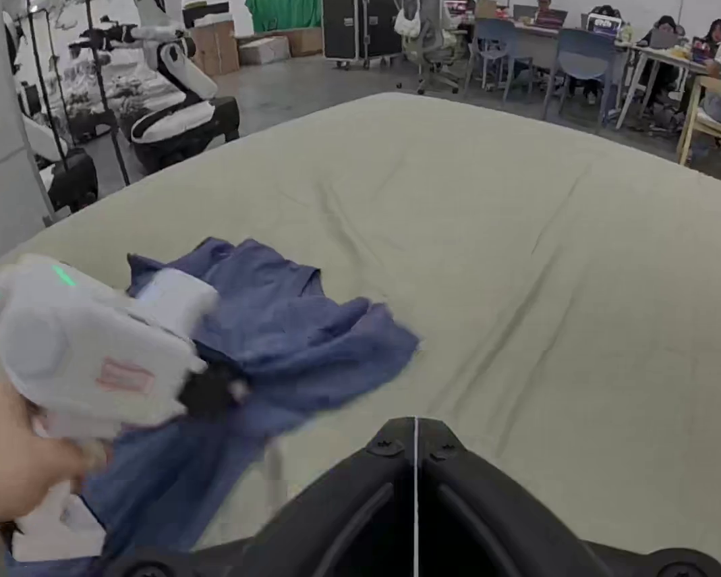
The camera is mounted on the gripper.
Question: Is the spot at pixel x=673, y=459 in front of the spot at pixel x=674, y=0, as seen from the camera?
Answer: yes

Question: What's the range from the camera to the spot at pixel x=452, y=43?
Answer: 3.12m

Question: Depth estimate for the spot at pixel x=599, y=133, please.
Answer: 2.41m

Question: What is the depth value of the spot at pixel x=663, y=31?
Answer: 2.29m

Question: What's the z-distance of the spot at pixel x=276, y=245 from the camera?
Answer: 0.59m

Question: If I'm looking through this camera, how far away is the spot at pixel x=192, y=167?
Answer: 0.91m

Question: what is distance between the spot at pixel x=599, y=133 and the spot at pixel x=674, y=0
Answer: 3.17m

